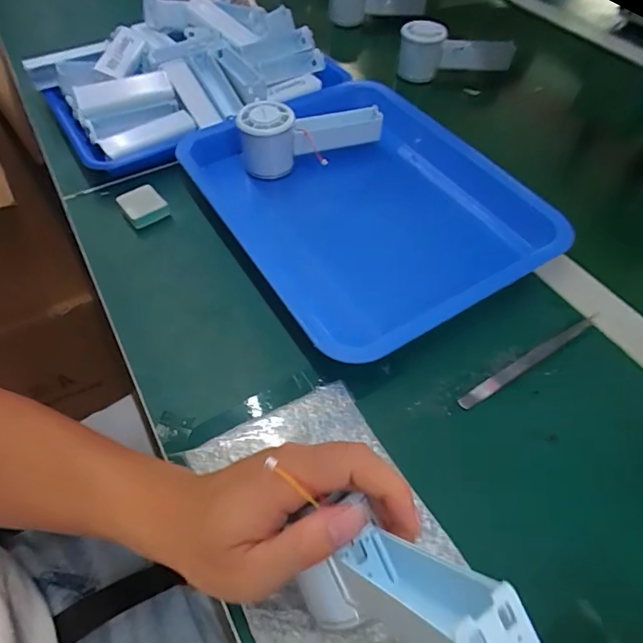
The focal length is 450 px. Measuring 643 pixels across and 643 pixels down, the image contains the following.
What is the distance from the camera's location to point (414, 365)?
13.23 inches

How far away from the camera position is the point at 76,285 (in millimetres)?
751

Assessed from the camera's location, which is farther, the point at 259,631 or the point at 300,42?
the point at 300,42

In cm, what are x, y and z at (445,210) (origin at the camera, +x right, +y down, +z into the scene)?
(13.8, -12.3, 50.0)

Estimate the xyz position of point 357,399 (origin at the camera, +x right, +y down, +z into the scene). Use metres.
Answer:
(0.027, 0.059, 0.337)

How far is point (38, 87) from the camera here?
541 mm

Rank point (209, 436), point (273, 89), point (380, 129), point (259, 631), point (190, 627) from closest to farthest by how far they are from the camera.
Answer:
point (259, 631) → point (209, 436) → point (190, 627) → point (380, 129) → point (273, 89)

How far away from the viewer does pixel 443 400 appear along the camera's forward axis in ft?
1.10

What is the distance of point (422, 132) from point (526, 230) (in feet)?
0.51

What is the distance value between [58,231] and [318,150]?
0.46 meters

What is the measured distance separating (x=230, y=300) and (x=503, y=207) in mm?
296

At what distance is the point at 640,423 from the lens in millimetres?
335

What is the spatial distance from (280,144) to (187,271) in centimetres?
15.4

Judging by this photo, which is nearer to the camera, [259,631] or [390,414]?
[259,631]

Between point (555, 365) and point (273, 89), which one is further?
point (273, 89)

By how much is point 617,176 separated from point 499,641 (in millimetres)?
1100

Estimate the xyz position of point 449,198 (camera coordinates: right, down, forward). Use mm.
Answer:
(140, -135, 491)

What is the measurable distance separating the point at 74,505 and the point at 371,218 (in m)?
0.40

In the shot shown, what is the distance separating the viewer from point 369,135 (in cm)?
48.1

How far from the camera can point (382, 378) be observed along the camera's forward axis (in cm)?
34.0

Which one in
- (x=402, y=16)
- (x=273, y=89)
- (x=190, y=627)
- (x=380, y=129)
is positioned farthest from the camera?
(x=402, y=16)

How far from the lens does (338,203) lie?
20.12 inches

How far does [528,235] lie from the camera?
0.46 metres
